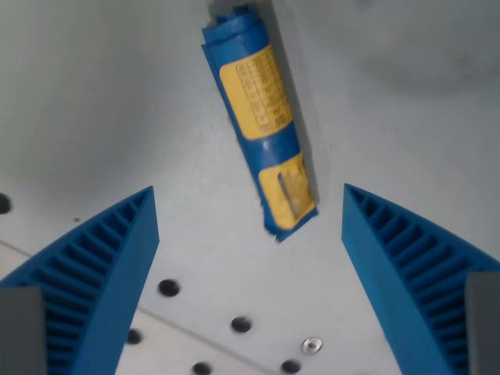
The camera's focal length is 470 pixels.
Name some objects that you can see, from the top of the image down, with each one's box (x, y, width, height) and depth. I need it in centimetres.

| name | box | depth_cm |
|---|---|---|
| blue rolled tube | [202, 5, 116, 236] | 27.2 |
| metal screw | [301, 337, 22, 18] | 40.9 |

